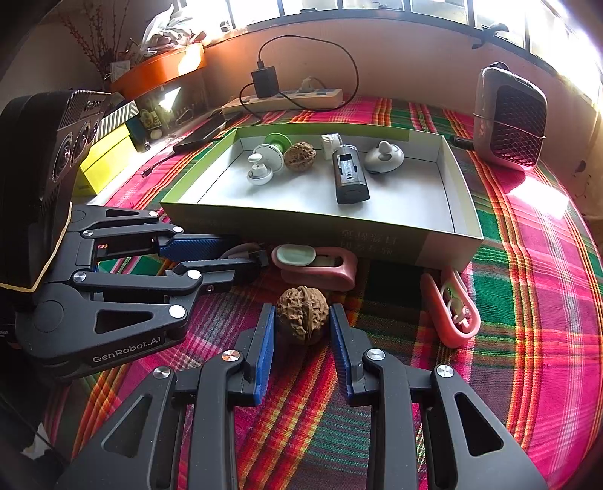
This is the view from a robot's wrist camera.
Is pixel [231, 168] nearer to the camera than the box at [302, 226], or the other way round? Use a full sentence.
Comparing how far the box at [302, 226] and pixel [231, 168] are from the camera, the nearer is the box at [302, 226].

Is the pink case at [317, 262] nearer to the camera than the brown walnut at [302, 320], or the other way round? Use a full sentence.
Comparing how far the brown walnut at [302, 320] and the pink case at [317, 262] are from the camera, the nearer is the brown walnut.

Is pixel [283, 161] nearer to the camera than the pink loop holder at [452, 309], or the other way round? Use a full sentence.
Comparing how far the pink loop holder at [452, 309] and pixel [283, 161] are from the camera, the nearer is the pink loop holder at [452, 309].

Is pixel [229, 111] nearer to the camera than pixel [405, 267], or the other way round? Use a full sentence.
Comparing how far pixel [405, 267] and pixel [229, 111] are from the camera, the nearer is pixel [405, 267].

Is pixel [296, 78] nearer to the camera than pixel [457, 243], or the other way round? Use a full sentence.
Comparing how far pixel [457, 243] and pixel [296, 78] are from the camera, the nearer is pixel [457, 243].

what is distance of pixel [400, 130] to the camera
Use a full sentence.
The camera sees pixel [400, 130] at a depth of 0.198 meters.

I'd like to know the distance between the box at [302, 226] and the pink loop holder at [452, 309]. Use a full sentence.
Going straight from the box at [302, 226] to the pink loop holder at [452, 309] covers 0.103 meters.

